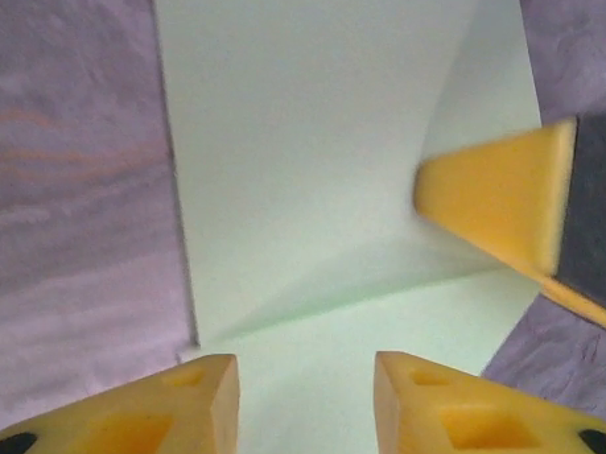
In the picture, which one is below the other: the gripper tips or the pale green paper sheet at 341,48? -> the gripper tips
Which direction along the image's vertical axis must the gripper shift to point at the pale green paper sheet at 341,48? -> up
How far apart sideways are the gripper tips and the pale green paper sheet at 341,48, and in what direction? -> right: 10 millimeters
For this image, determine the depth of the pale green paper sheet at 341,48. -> approximately 146 millimeters
